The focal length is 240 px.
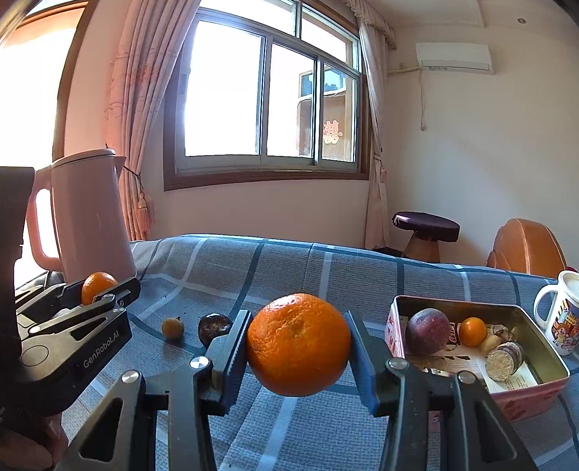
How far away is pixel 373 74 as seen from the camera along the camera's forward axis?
5.855ft

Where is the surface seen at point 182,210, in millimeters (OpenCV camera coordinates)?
(-521, -129, 1100)

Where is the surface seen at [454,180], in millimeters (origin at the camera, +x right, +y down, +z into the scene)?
(1577, -564, 1895)

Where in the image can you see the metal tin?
(545,361)

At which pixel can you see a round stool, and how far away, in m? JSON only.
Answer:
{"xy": [425, 227], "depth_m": 1.666}

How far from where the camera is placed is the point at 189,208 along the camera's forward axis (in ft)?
3.68

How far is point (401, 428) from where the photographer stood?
42mm

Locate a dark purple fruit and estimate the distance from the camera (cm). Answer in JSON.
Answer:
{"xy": [428, 331], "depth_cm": 19.5}

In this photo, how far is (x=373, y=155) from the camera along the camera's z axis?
2178 millimetres

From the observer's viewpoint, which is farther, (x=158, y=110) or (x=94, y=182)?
(x=158, y=110)

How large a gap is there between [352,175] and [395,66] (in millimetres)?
1455

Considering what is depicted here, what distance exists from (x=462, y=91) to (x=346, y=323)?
2658mm

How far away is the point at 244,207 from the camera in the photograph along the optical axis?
135.7 cm

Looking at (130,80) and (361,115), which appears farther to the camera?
(361,115)

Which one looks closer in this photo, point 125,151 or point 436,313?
point 436,313

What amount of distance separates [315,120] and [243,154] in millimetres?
720

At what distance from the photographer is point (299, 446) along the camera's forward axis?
124 millimetres

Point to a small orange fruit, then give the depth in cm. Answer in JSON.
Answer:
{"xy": [472, 331], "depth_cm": 20.3}

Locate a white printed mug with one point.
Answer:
(572, 317)

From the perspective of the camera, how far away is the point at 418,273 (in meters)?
0.30

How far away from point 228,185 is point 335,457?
127.2 centimetres

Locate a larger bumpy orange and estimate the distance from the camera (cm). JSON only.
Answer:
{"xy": [299, 345], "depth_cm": 8.4}

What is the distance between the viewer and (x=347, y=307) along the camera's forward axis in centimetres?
29.3
